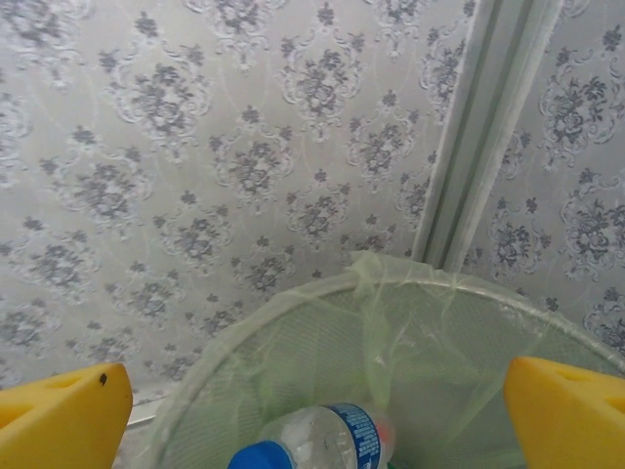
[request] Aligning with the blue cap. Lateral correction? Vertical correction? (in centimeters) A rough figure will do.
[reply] 2 centimetres left and 10 centimetres down
